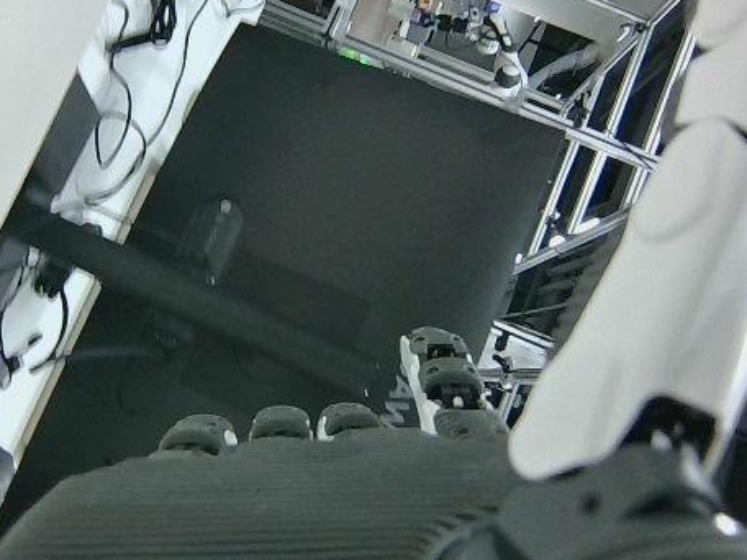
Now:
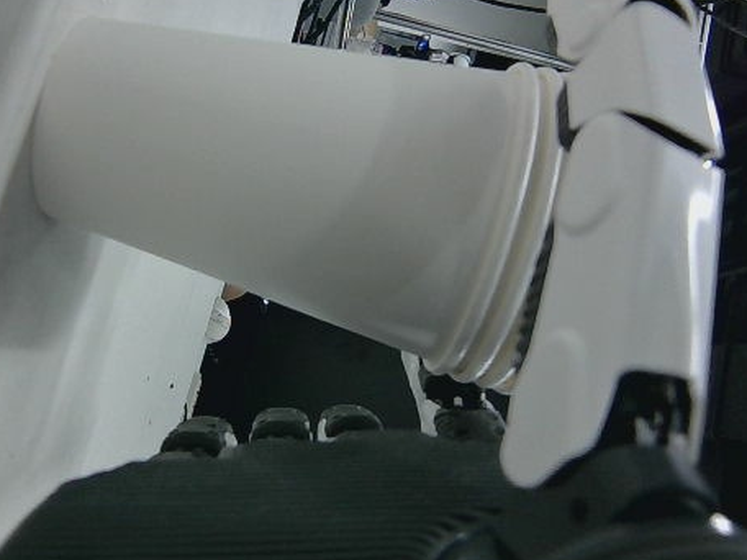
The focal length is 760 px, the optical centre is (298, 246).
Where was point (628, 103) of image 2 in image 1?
moved
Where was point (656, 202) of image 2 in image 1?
moved
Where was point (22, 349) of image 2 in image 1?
out of view
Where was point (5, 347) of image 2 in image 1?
out of view
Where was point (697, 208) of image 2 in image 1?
moved
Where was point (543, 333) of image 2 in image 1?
on the gripper
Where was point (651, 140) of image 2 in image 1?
moved
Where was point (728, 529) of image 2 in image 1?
on the gripper
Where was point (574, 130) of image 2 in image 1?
on the gripper
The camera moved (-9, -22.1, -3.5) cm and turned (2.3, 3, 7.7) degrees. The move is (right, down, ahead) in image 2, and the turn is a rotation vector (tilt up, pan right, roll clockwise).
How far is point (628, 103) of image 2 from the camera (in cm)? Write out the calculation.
Same point in image 1: it moved, so can't triangulate
Estimated depth ≈ 8.6 cm
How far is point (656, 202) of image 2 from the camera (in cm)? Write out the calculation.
Same point in image 1: it moved, so can't triangulate
Estimated depth ≈ 7.8 cm
